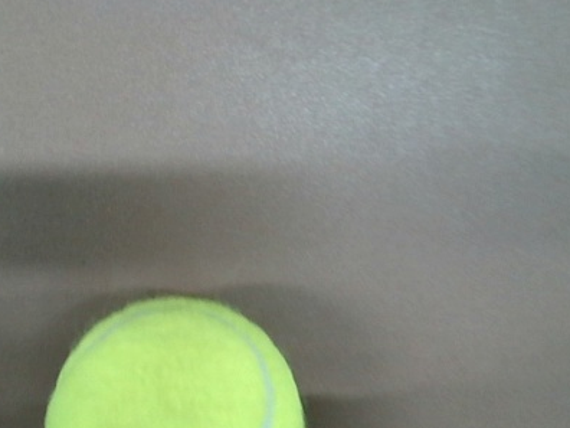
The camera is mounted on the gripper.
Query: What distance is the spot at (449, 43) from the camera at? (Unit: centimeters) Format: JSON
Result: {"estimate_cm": 16.8}
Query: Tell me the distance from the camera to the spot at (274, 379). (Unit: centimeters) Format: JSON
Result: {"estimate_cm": 13.1}
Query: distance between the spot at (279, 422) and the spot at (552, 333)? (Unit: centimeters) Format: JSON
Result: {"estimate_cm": 10.2}
